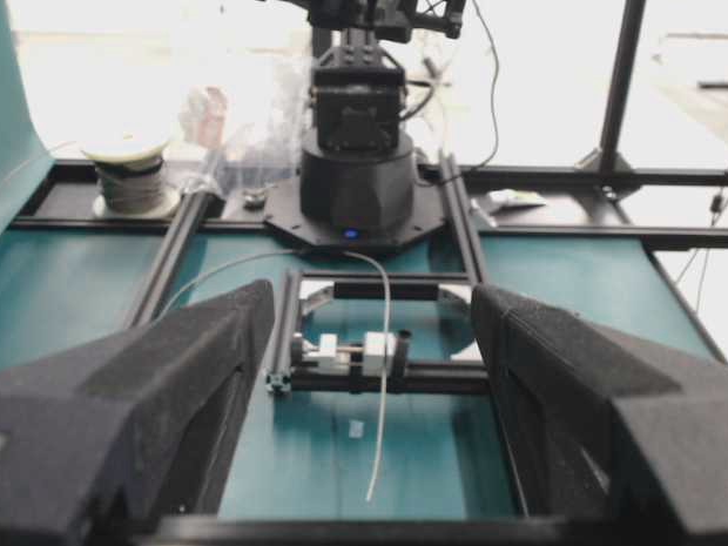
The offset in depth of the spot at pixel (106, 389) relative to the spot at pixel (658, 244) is -73 cm.
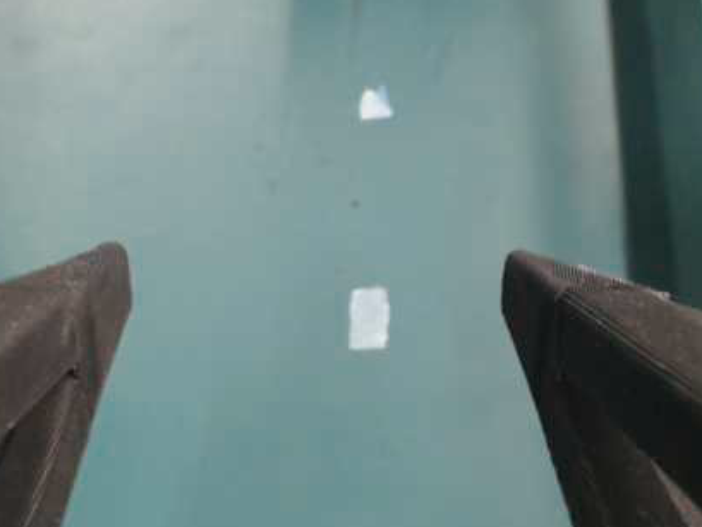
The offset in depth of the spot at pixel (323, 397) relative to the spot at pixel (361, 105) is -5 cm.
